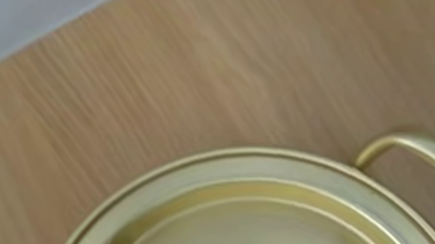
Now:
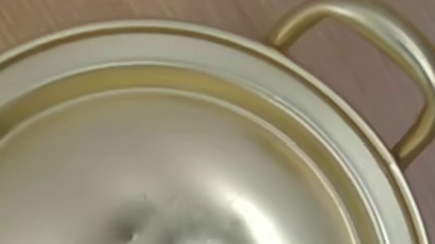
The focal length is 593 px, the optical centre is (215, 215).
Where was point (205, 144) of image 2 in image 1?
[299, 242]
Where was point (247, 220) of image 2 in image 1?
out of view
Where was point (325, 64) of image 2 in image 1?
[402, 180]
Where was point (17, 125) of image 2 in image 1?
[156, 223]
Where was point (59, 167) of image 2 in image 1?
out of view
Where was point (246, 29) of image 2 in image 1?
[335, 152]
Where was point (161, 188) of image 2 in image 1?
out of view
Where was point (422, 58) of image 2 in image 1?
out of view
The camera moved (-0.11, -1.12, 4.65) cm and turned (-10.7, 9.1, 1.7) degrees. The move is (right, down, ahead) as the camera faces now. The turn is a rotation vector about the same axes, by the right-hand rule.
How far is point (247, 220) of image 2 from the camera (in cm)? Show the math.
Same point in image 1: out of view, so can't triangulate
Depth by eye ~ 17.6 cm
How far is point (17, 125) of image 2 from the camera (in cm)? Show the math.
Same point in image 1: (156, 223)
Lens distortion: small
Corrected for the turn = (156, 223) rotated by (10.7, -9.1, -1.7) degrees = (55, 113)
Disparity in x = 55 - 17 = 38 px
Pixels from centre = 55 - 215 = -160 px
Depth = (focal length * move right - pixels from centre * move ahead) / disparity = (593 * (-0.11) - (-160) * 4.65) / 38 = (-65.23 - (-744)) / 38 = 678.77 / 38 = 17.9 cm
